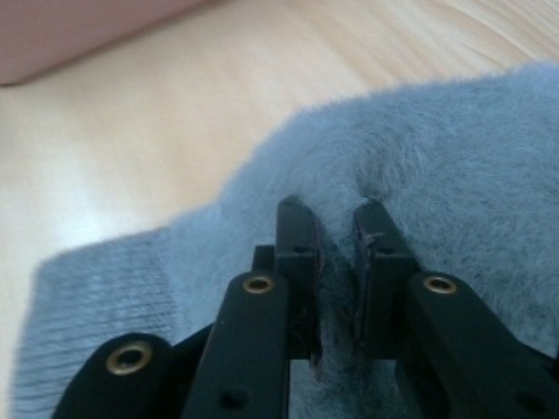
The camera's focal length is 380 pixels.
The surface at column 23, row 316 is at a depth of 6.8 inches.
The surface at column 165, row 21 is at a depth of 10.0 inches.
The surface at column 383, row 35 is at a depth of 9.1 inches.
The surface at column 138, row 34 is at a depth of 9.9 inches.
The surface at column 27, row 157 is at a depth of 8.4 inches.
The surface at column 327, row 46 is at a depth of 9.1 inches.
